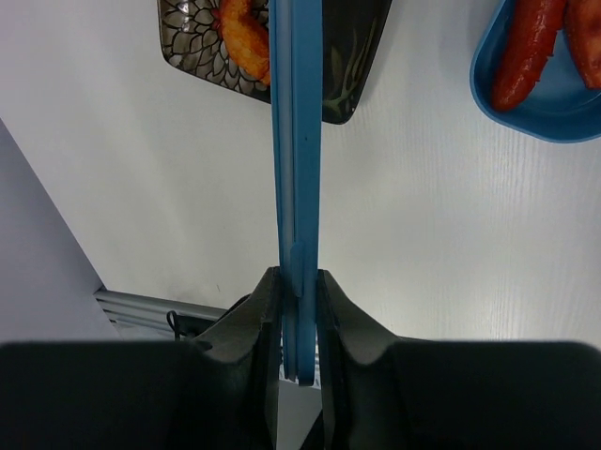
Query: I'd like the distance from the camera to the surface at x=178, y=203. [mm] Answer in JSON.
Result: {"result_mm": 480}
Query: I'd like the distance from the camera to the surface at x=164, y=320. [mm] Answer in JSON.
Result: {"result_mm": 661}
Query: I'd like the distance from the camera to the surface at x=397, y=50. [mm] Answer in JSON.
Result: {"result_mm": 284}
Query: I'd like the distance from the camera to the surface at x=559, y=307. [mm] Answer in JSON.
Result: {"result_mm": 352}
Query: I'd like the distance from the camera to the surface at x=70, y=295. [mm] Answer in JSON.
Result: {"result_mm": 684}
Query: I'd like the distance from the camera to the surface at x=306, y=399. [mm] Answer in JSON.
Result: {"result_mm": 624}
